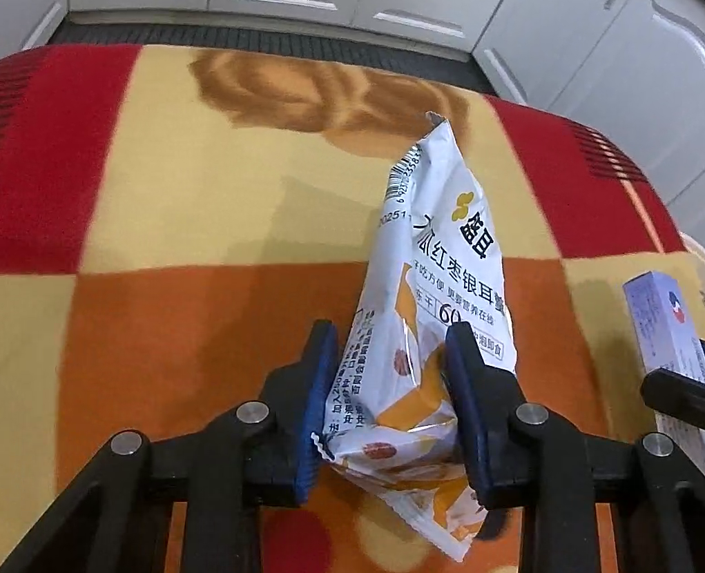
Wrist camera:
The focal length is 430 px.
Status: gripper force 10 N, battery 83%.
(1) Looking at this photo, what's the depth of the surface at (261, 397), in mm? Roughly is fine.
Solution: 91 mm.
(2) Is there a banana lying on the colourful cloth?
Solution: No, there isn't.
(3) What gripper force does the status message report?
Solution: 10 N
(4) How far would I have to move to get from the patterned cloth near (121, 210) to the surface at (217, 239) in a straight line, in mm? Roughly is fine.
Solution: 50 mm.
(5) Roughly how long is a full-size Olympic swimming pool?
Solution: An Olympic swimming pool is 50 metres long.
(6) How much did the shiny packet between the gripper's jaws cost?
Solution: I can't tell its price from the photo.
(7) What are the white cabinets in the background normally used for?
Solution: They are normally used for storing household things.
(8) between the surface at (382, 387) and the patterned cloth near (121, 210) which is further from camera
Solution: The patterned cloth near (121, 210).
